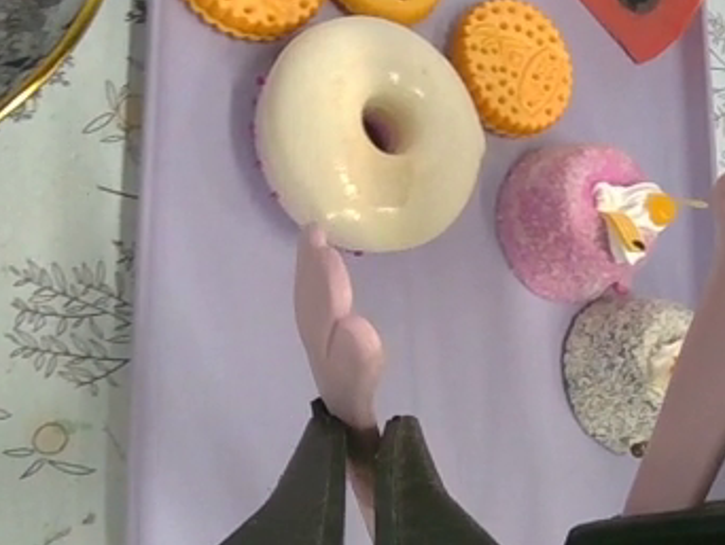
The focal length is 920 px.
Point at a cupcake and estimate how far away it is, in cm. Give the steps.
Position in the image: (624, 338)
Opposite edges: (590, 436), (639, 298)
Span in the image = sqrt((639 - 590)^2 + (436 - 298)^2) = 146 px
Actual span: about 5.0 cm
Distance from the camera = focal length * actual span / span in the image = 920 * 5.0 / 146 = 31.5 cm
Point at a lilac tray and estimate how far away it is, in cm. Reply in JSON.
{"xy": [473, 333], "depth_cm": 30.0}
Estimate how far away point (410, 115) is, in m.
0.26
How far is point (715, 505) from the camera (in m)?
0.19
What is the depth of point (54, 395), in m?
0.24
